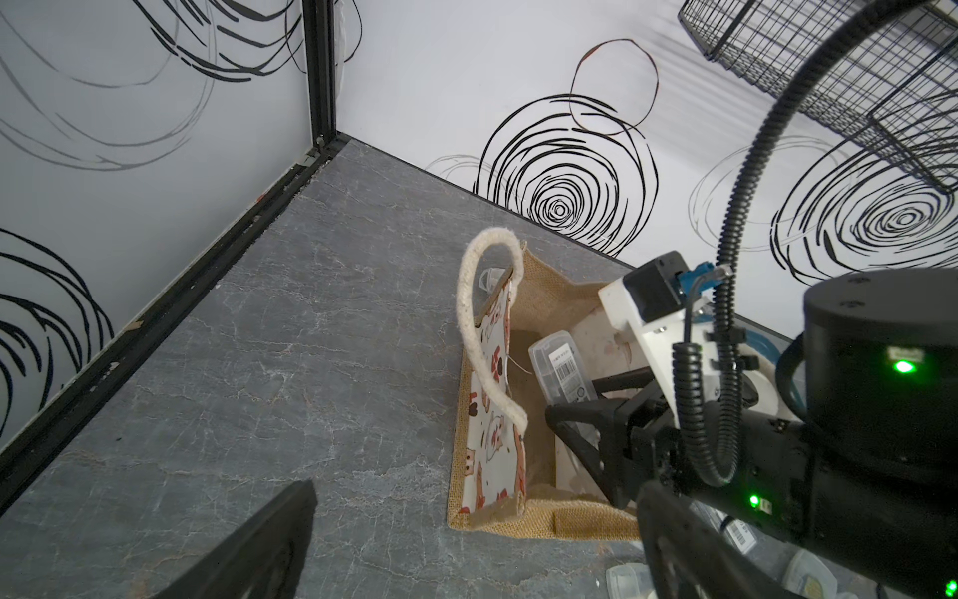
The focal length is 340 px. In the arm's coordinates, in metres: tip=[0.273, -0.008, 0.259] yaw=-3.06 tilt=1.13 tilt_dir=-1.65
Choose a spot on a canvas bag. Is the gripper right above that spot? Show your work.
Canvas bag: at (520, 433)
Going straight down, the gripper lands at: (379, 540)
Gap right in the picture ≈ 0.064 m
Gap up in the picture ≈ 0.048 m
Picture right, in the arm's axes = (cos(yaw), sin(yaw)) = (cos(-3.06), sin(-3.06)) = (-0.997, -0.082)
Picture up, in the arm's axes = (-sin(yaw), cos(yaw)) = (0.082, -0.997)
Move = gap right * picture right + gap up * picture up = 0.064 * (-0.997, -0.082) + 0.048 * (0.082, -0.997) = (-0.060, -0.053) m
Target = tip + move = (0.273, -0.008) + (-0.060, -0.053) = (0.213, -0.061) m
Length of the move = sqrt((-0.060)^2 + (-0.053)^2) = 0.080 m
Lined up (within 0.02 m)? 0.080 >= 0.02, so no
